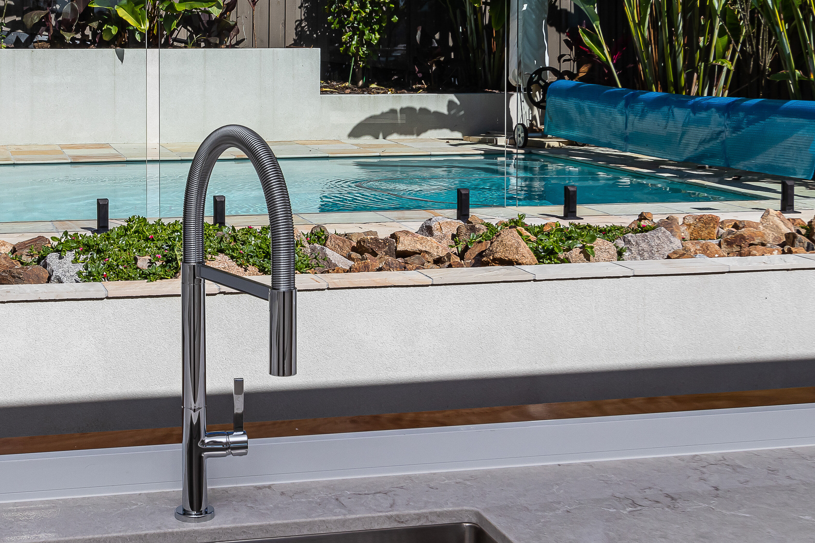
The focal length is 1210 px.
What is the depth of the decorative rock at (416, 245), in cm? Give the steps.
Endpoints: (395, 243), (447, 249)
Physical size ≈ 18.7 cm
Size in pixels = √((447 − 395)² + (249 − 243)²) = 52 px
Depth = focal length × physical size ÷ size in pixels = 1210 × 18.7 ÷ 52 = 435.1 cm
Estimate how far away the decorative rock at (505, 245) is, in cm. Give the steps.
Endpoints: (481, 260), (537, 260)
Physical size ≈ 19.0 cm
Size in pixels = 537 − 481 = 56 px
Depth = focal length × physical size ÷ size in pixels = 1210 × 19.0 ÷ 56 = 410.5 cm
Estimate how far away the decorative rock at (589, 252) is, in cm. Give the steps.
Endpoints: (559, 257), (617, 254)
Physical size ≈ 20.3 cm
Size in pixels = √((617 − 559)² + (257 − 254)²) = 58 px
Depth = focal length × physical size ÷ size in pixels = 1210 × 20.3 ÷ 58 = 423.5 cm
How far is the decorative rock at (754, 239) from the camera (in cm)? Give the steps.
Endpoints: (720, 241), (776, 238)
Physical size ≈ 21.3 cm
Size in pixels = √((776 − 720)² + (241 − 238)²) = 56 px
Depth = focal length × physical size ÷ size in pixels = 1210 × 21.3 ÷ 56 = 460.2 cm
